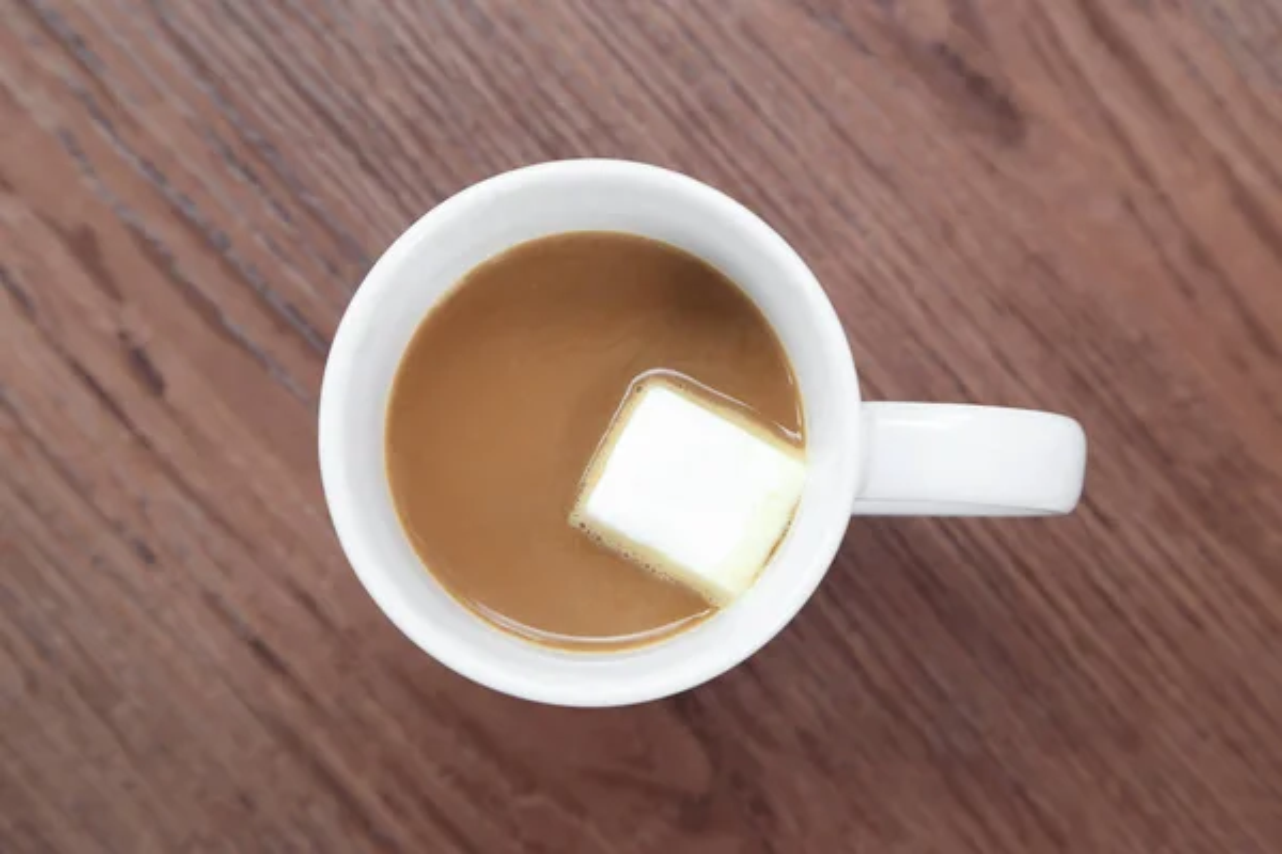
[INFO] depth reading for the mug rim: 298 millimetres
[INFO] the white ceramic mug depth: 302 millimetres
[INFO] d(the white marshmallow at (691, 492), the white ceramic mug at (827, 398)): 31 millimetres
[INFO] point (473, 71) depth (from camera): 345 millimetres
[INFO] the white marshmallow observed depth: 320 millimetres
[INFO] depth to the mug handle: 291 millimetres
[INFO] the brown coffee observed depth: 325 millimetres
